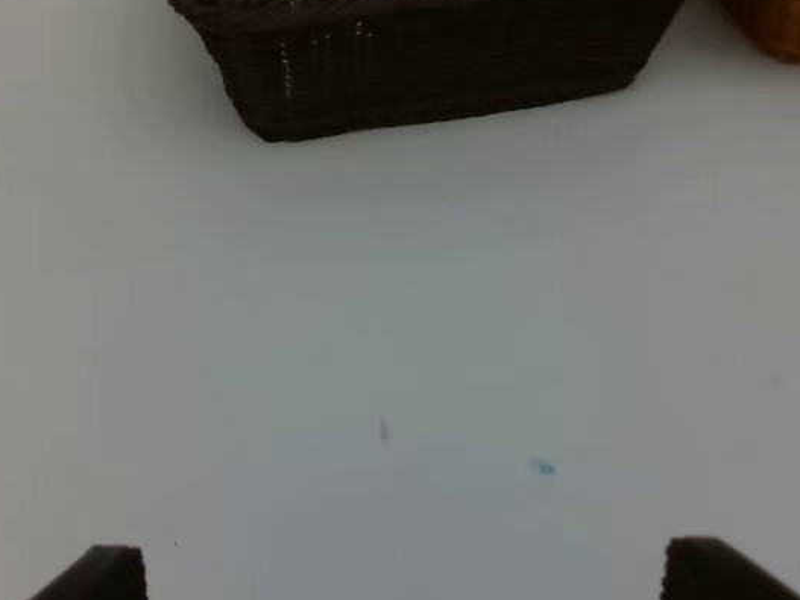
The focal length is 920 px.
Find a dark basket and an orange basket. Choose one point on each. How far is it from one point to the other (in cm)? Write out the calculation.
Dark basket: at (421, 49), depth ≈ 48.7 cm
Orange basket: at (799, 18), depth ≈ 53.7 cm
Difference across the image ≈ 22.3 cm
Depth difference = 53.7 - 48.7 = 5.0 cm
Distance = sqrt(difference across the image^2 + depth difference^2) = sqrt(22.3^2 + 5.0^2) = 22.9 cm
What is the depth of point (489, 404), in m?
0.435
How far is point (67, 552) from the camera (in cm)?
38.4
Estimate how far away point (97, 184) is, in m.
0.519
